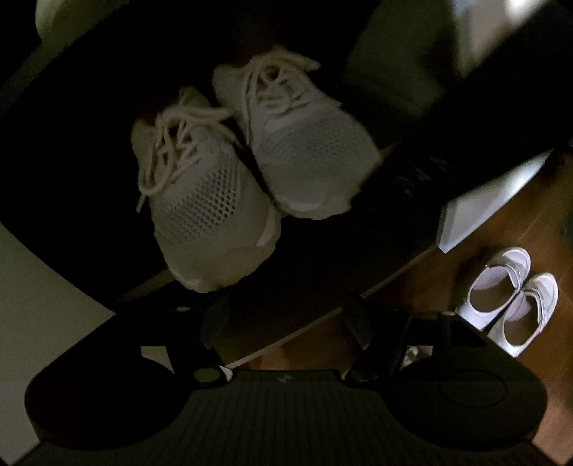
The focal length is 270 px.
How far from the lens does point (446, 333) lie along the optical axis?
7.9 centimetres

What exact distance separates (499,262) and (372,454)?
1.329ft

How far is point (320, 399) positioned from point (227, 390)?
0.022 meters

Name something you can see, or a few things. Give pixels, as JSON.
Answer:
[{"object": "white cabinet panel", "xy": [494, 201]}, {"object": "wooden floor", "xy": [519, 222]}]

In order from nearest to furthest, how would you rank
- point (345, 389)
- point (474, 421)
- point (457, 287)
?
point (474, 421), point (345, 389), point (457, 287)

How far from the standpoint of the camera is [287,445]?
0.039 m

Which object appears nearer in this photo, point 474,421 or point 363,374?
point 474,421

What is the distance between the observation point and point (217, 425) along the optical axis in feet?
0.141

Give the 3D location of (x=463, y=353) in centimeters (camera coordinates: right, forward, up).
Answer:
(5.3, 6.1, -3.6)

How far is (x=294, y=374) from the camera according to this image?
6.2 cm

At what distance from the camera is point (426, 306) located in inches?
13.78

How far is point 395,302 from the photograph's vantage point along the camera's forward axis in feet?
1.172

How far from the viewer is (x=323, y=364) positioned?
0.348 meters

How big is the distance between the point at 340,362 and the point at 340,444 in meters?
0.347

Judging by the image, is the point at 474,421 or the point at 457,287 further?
the point at 457,287

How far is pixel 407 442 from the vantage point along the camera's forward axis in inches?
1.41

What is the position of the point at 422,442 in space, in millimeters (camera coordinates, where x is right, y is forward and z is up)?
(26, 35, -41)
